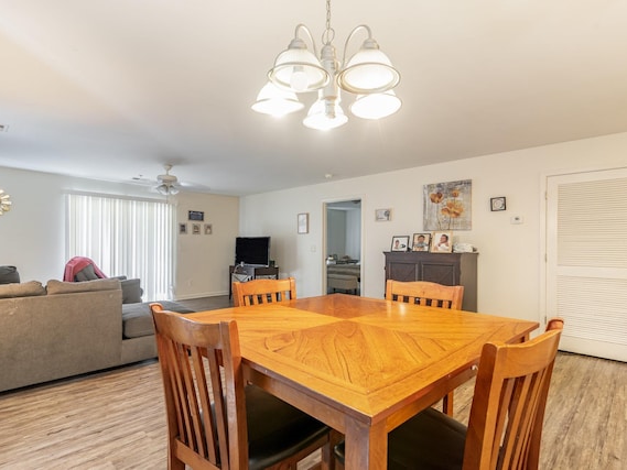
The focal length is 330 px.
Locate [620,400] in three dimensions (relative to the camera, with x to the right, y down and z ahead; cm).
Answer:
(230, 124, 245)

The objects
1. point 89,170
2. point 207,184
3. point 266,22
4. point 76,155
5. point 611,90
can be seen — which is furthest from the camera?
point 207,184

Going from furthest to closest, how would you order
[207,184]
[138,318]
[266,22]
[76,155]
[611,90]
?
[207,184] > [76,155] > [138,318] > [611,90] > [266,22]

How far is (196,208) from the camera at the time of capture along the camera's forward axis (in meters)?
6.94

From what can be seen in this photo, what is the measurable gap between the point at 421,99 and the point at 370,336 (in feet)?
6.47

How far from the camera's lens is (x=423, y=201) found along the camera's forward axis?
4.54m

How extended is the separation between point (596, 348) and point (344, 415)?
387 cm

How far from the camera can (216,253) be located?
7.23 metres

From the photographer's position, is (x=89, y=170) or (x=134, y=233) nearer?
(x=89, y=170)

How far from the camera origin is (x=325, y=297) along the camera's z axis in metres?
2.13

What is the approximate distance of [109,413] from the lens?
2.26 meters

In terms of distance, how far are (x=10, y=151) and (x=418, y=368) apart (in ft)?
16.9

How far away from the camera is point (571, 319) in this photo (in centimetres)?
347

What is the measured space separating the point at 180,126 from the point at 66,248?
148 inches

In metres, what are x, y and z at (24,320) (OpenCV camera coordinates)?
(-2.20, 0.66, 2.53)

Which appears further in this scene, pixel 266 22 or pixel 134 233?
pixel 134 233

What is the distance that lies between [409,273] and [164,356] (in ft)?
11.1

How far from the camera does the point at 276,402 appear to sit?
1323 mm

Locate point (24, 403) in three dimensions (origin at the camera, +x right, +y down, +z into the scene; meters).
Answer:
(-2.08, 1.22, 2.40)

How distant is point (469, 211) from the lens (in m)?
4.14

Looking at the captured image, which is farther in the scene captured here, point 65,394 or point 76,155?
point 76,155

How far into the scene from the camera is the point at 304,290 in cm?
632

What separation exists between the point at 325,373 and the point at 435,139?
3131 mm
